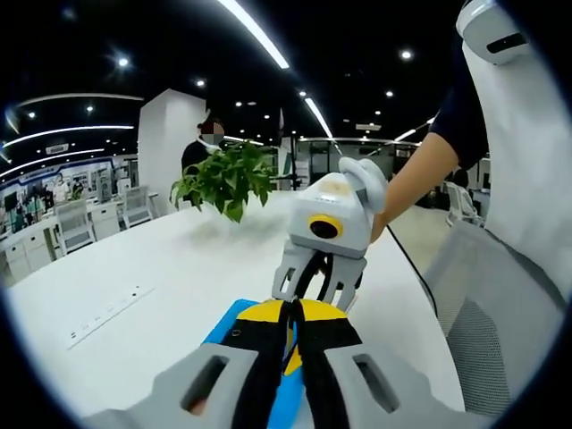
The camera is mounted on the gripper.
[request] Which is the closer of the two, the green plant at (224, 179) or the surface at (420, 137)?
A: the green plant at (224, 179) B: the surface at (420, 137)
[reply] A
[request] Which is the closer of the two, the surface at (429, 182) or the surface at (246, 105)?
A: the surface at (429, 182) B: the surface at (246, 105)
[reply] A
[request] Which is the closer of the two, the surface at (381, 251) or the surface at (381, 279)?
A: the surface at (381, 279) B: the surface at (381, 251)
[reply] A
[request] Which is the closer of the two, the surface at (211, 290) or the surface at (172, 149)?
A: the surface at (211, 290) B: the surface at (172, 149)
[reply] A
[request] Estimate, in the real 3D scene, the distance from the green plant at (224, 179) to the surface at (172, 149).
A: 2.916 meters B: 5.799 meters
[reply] A
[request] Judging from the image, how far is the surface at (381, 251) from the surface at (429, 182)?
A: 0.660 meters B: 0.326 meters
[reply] B
